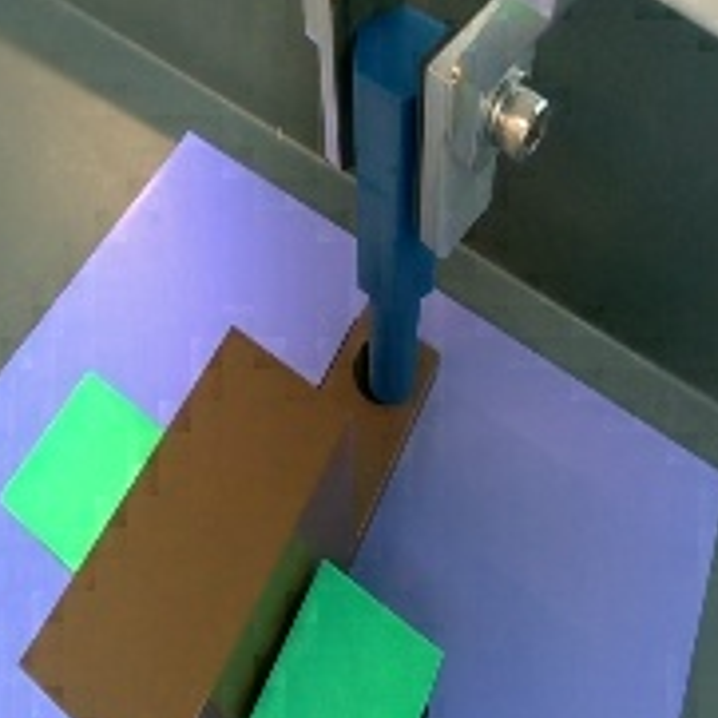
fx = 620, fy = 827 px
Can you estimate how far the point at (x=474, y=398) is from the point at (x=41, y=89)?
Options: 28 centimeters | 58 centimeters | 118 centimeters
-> 28 centimeters
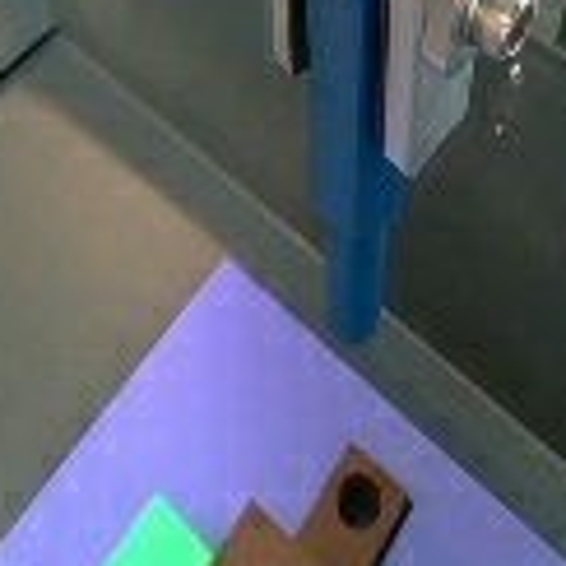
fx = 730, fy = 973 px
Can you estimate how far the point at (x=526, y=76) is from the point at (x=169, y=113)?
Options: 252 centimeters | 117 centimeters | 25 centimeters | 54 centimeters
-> 25 centimeters
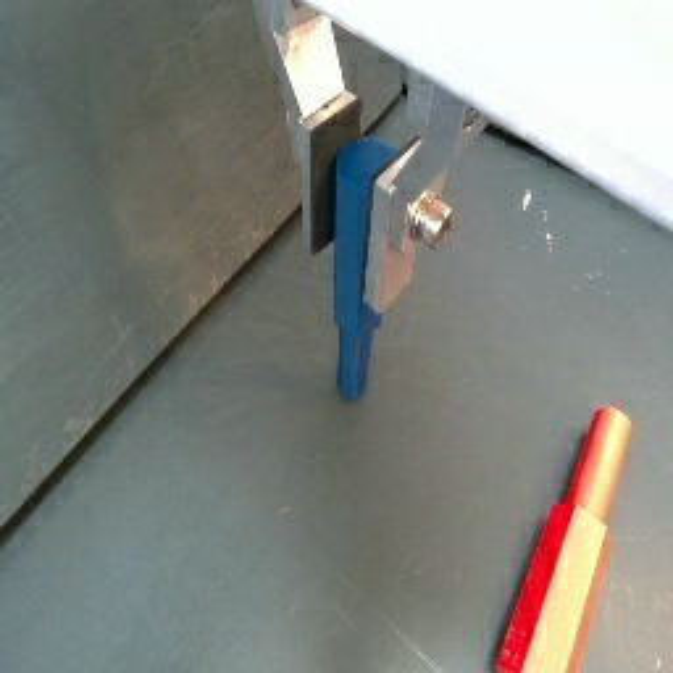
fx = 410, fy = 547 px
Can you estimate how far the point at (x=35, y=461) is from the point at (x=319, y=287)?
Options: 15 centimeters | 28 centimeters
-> 15 centimeters
